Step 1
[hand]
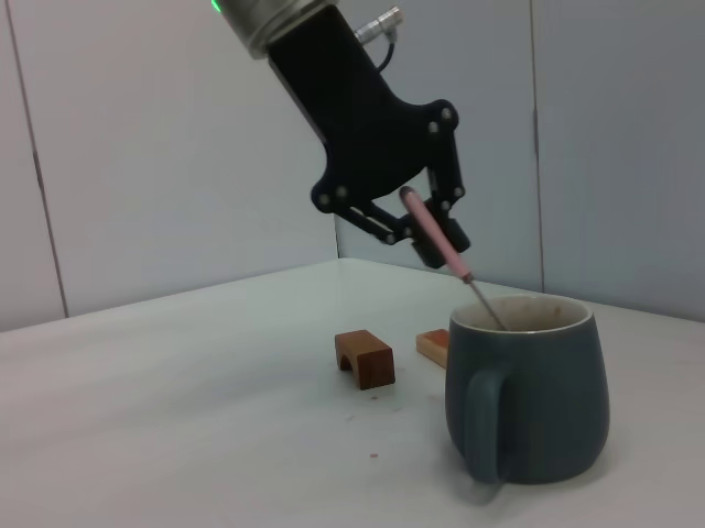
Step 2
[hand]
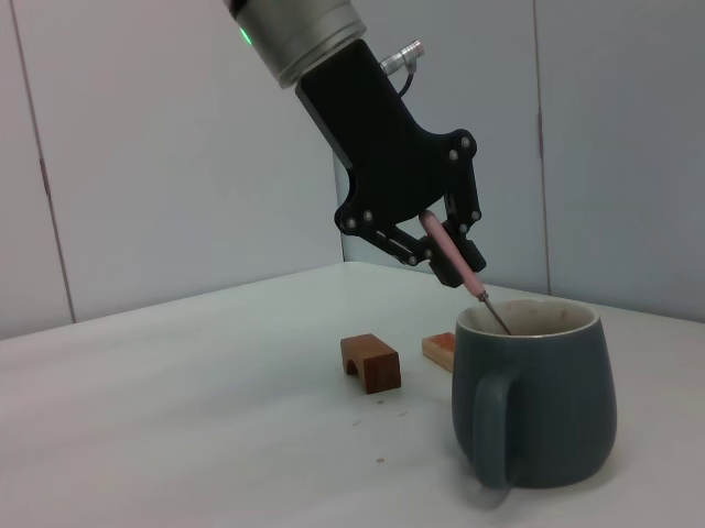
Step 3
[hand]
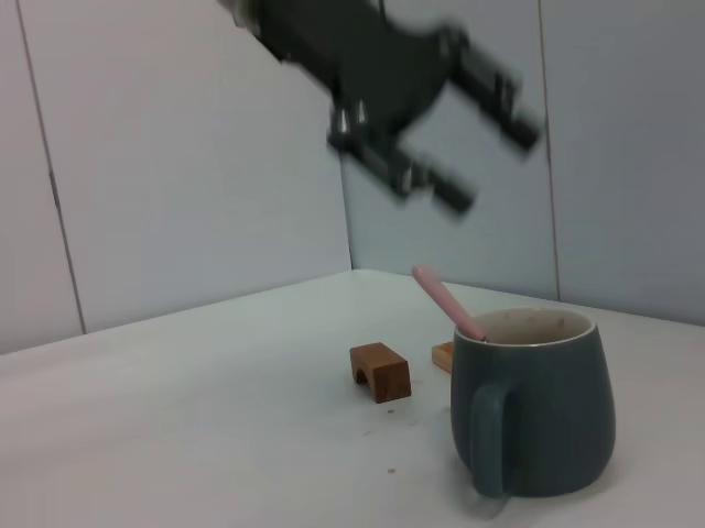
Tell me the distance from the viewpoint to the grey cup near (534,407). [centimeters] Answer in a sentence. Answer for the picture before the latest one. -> In camera coordinates, the grey cup near (534,407) has a depth of 35.2 cm.
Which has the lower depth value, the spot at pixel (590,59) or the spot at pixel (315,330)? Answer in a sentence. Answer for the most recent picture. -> Of the spot at pixel (590,59) and the spot at pixel (315,330), the shallower in depth is the spot at pixel (590,59).
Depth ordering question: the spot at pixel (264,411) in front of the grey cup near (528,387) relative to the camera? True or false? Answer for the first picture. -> False.
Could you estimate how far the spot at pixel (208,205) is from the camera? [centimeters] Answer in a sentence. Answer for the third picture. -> From where the picture was taken, the spot at pixel (208,205) is about 93.7 cm away.
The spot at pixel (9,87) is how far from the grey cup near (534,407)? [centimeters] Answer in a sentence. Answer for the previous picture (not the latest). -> Going straight from the grey cup near (534,407) to the spot at pixel (9,87) covers 73.2 cm.
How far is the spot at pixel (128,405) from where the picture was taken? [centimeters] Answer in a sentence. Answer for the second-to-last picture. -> In camera coordinates, the spot at pixel (128,405) has a depth of 55.1 cm.
